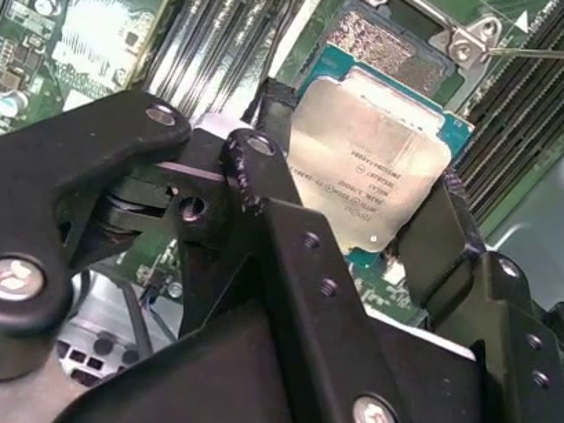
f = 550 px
spatial distance the cpu at x=370, y=163 to the point at x=422, y=207	0.021 m
line length the point at x=173, y=33 to the point at x=149, y=106	0.116 m
the cpu at x=370, y=163 z distance from camera	0.144 m
Euclidean the point at x=519, y=11–the point at x=224, y=288	0.171 m
Distance (the point at x=418, y=80, the point at x=556, y=405)	0.157 m
depth reading for the point at x=556, y=405	0.082 m
the point at x=149, y=106 vs the point at x=519, y=11 nearer	the point at x=149, y=106
the point at x=173, y=33 observed depth	0.213 m
